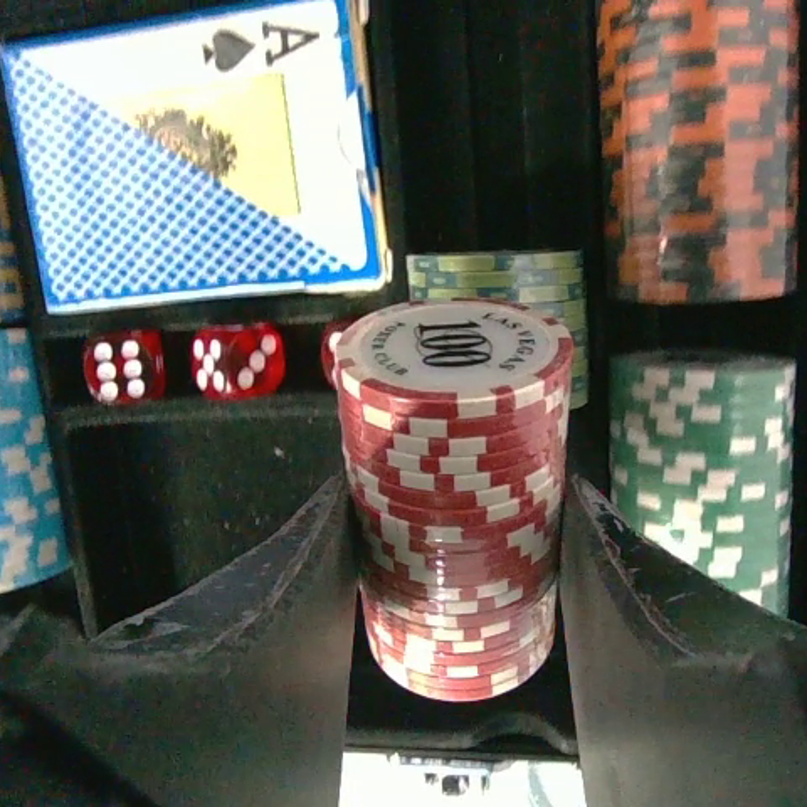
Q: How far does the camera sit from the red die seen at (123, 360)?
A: Around 18.8cm.
